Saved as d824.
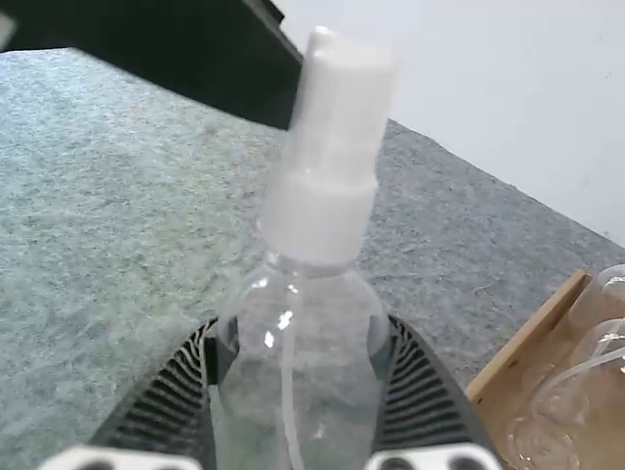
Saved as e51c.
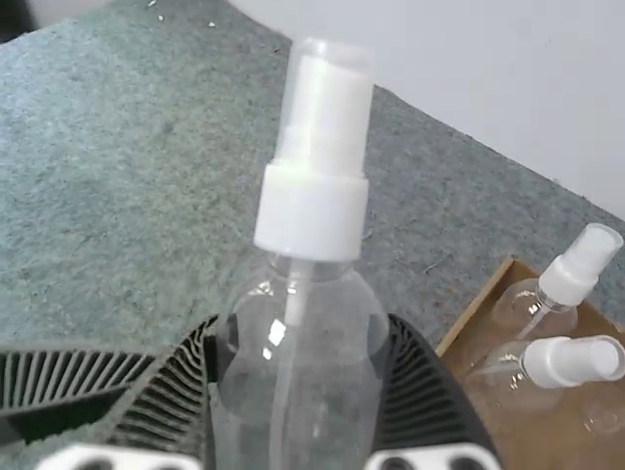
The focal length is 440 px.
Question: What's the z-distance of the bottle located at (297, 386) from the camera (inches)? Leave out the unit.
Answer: 4.2

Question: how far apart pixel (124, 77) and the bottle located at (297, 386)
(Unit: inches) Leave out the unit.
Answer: 23.0

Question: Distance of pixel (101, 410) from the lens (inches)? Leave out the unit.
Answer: 5.5

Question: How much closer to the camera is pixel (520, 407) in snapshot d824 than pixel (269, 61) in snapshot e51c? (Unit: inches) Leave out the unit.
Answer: 15.4

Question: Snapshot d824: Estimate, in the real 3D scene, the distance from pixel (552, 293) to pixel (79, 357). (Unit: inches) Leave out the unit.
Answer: 12.0

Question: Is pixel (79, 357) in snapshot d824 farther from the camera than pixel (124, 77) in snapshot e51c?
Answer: No

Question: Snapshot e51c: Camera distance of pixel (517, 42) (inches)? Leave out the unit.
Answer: 20.0

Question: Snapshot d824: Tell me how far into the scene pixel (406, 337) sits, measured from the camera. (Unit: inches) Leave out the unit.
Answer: 4.5

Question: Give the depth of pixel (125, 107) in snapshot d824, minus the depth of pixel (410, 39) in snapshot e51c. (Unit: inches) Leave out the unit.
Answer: -7.5

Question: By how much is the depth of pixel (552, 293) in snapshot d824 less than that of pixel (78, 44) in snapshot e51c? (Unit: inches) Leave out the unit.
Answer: 11.4

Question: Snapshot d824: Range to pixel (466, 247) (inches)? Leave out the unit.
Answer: 13.2

